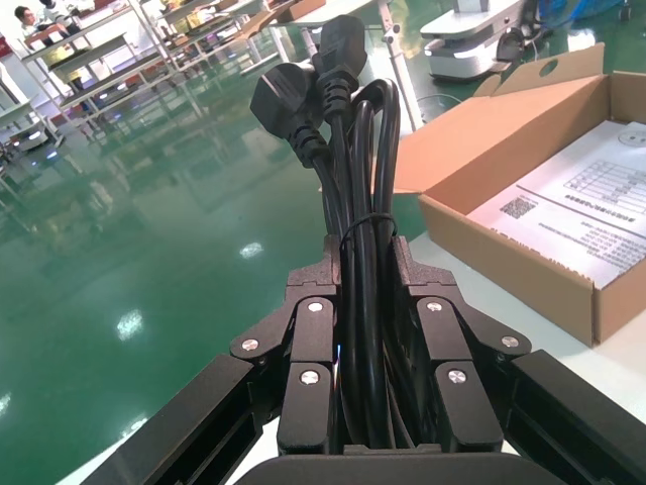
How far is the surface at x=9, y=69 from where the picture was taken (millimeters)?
4419 millimeters
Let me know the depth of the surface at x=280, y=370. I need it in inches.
4.3 inches
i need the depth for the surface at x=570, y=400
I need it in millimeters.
84 millimeters
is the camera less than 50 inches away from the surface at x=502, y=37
no
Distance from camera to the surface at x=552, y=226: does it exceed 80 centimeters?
no
